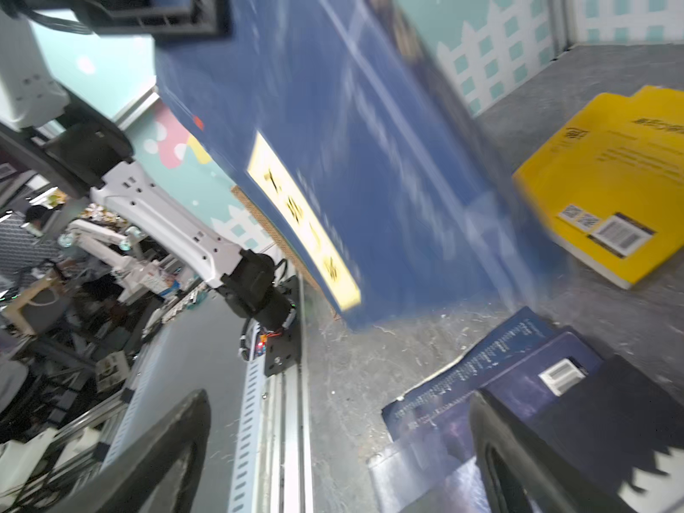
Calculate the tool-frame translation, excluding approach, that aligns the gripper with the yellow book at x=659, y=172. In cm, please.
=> right by 32.1, up by 2.2
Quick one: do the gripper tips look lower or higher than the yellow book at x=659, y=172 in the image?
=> lower
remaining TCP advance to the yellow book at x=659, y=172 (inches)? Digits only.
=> 9.1
